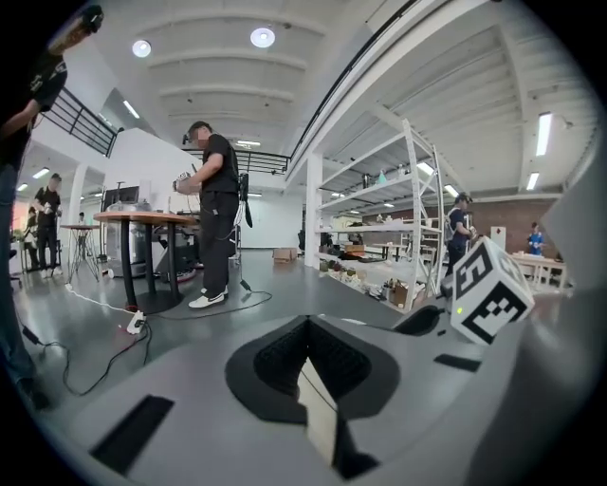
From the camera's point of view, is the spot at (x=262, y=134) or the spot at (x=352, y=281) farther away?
The spot at (x=262, y=134)
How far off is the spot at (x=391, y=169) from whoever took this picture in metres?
1.64 meters
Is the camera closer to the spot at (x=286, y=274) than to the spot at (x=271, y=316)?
No
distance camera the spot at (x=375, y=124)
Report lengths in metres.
1.89 meters
